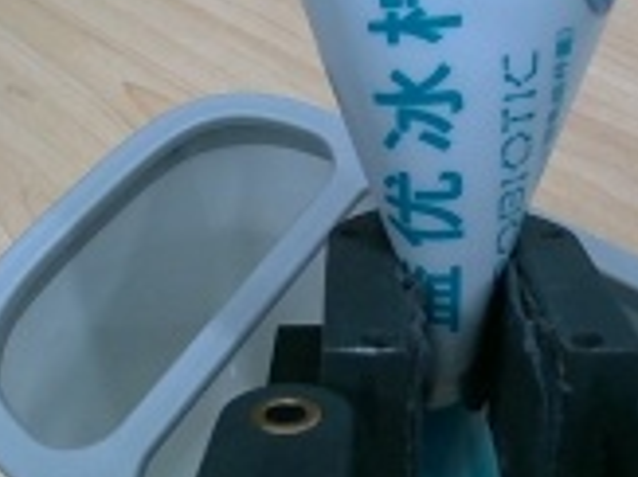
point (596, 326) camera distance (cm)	7.8
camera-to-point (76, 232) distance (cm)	14.2
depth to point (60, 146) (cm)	29.7
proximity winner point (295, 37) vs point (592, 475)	point (592, 475)
